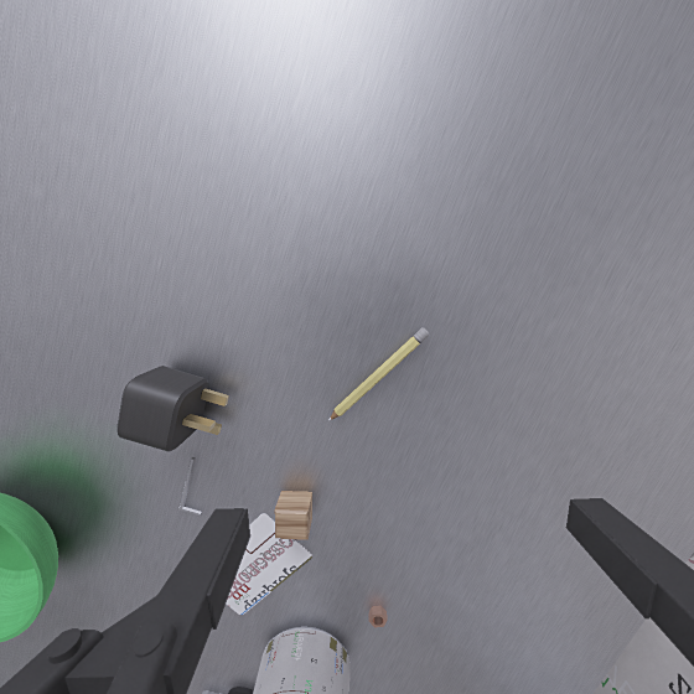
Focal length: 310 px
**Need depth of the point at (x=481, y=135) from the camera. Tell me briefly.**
7.2 inches.

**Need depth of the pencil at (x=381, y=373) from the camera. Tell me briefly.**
8.2 inches.

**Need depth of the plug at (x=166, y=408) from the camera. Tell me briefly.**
7.0 inches.

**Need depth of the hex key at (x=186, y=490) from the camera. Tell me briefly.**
9.2 inches.

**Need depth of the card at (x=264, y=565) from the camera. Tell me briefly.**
9.7 inches.

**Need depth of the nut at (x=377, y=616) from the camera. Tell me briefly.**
10.0 inches.

